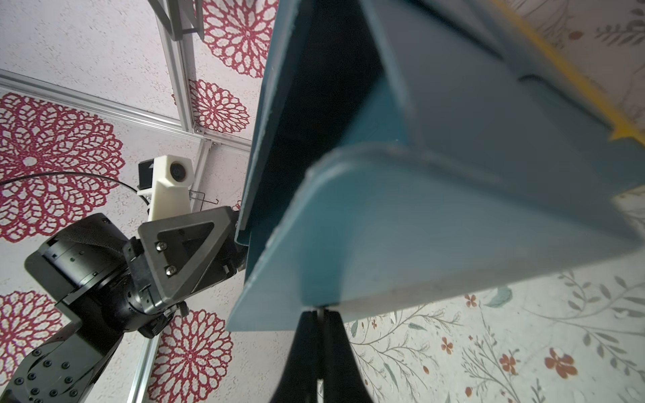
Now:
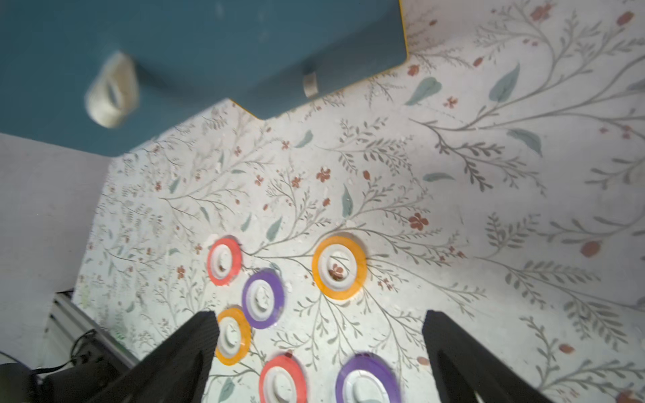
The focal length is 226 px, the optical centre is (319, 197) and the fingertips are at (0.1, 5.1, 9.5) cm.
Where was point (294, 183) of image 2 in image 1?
[505, 364]
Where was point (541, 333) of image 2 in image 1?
out of view
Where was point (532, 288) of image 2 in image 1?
out of view
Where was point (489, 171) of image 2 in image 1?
out of view
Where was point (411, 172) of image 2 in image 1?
out of view
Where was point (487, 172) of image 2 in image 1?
out of view
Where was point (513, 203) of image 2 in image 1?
out of view
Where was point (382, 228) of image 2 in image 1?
out of view
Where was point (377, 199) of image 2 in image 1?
out of view
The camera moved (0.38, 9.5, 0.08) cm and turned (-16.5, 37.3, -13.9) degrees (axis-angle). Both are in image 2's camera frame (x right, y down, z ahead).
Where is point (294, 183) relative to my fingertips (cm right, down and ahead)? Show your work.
Same point in image 1: (505, 364)
Lens distortion: small, but non-square pixels can throw off triangulation
Depth ≈ 26.6 cm
Right of the camera = (x − centre x) × depth ÷ focal length = (294 − 319) × 26.6 ÷ 226 = -2.9 cm
Down from the camera = (y − centre y) × depth ÷ focal length = (183 − 197) × 26.6 ÷ 226 = -1.6 cm
Offset = (right, down, depth) − fingertips = (-2.9, -1.6, 26.6) − (0.1, 5.1, 9.5) = (-3.0, -6.7, 17.1) cm
Would closing now pinch that exact spot? no
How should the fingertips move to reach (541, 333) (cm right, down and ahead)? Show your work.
Same point in image 1: out of view, so can't triangulate
Depth ≈ 14.9 cm
Right of the camera ≈ 14.7 cm
Down from the camera ≈ 8.4 cm
Offset = (right, down, depth) − fingertips = (14.7, 8.4, 14.9) − (0.1, 5.1, 9.5) = (14.6, 3.3, 5.4) cm
Would closing now pinch that exact spot? no
